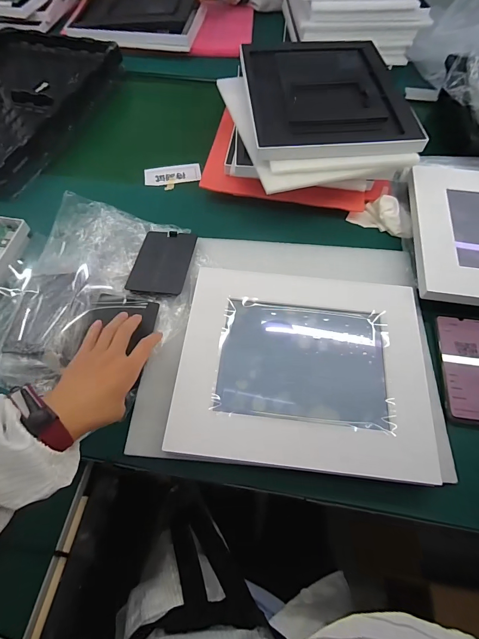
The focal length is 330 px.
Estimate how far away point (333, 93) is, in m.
0.535
